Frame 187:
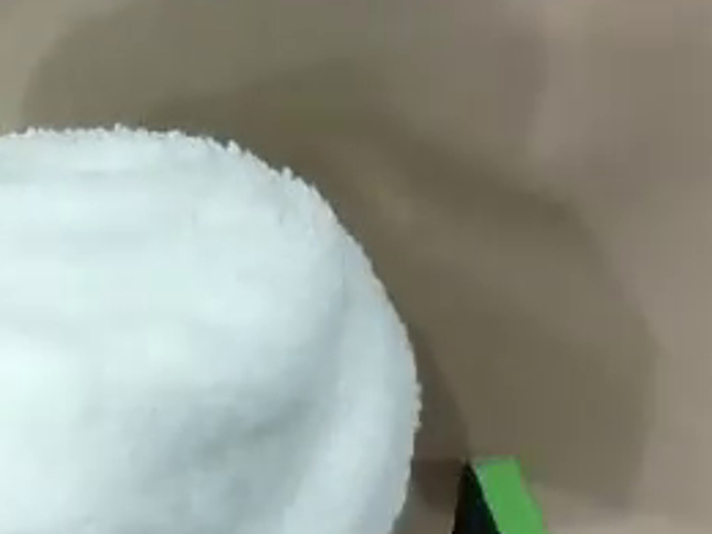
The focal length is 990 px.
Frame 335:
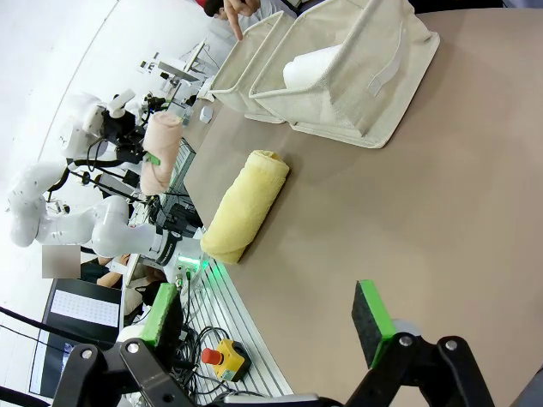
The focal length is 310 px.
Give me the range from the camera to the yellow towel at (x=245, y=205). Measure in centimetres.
I'd estimate 54.1 cm.
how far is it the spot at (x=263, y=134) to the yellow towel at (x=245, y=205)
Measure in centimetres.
Around 26.5 cm, point to point.
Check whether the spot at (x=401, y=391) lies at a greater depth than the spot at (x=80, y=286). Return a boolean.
False
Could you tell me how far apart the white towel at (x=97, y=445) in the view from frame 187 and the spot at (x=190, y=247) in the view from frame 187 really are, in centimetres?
About 2.3 cm apart.
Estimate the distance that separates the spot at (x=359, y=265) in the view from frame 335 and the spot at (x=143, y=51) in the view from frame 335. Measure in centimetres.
~479.9 cm
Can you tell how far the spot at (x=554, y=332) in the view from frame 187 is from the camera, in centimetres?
That's 15.1 cm.
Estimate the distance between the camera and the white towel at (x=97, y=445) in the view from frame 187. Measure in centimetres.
It's about 9.0 cm away.
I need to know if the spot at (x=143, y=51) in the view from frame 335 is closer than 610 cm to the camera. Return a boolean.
True
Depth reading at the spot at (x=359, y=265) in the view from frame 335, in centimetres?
It's 35.8 cm away.
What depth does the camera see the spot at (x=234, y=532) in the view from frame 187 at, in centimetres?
It's 10.2 cm away.
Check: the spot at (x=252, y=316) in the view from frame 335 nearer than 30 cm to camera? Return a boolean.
False
